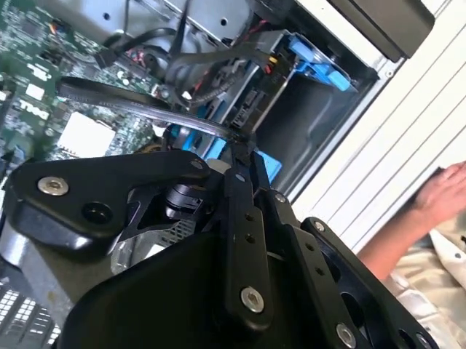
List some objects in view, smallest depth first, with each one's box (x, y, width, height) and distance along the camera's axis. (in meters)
blue plastic latch: [289, 37, 26, 26]; 0.177 m
blue plastic latch: [328, 71, 23, 21]; 0.186 m
green circuit board: [0, 0, 157, 167]; 0.297 m

